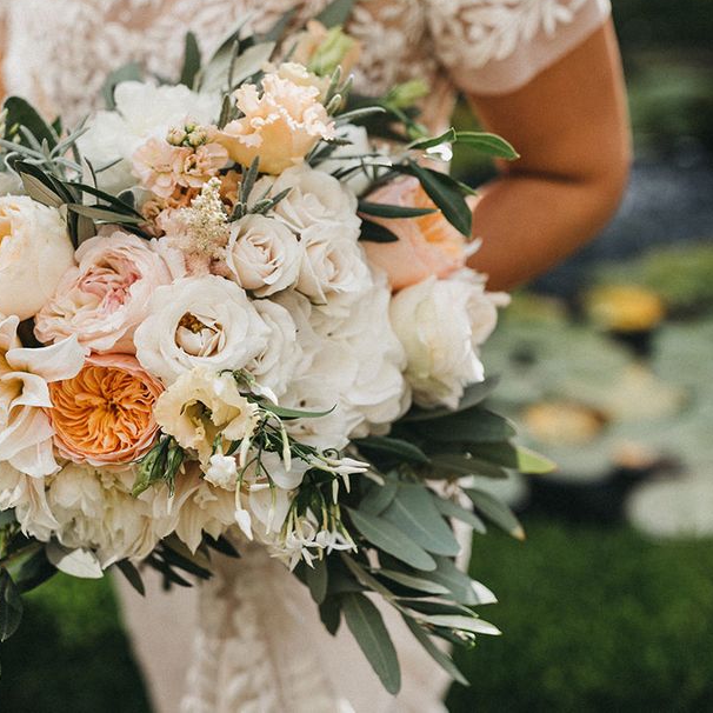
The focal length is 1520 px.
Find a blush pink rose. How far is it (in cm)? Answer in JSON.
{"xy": [105, 293], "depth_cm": 87.4}
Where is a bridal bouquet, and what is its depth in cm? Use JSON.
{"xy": [205, 340], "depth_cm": 86.1}
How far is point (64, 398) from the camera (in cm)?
87.2
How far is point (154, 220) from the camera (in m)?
0.908
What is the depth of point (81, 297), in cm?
87.3
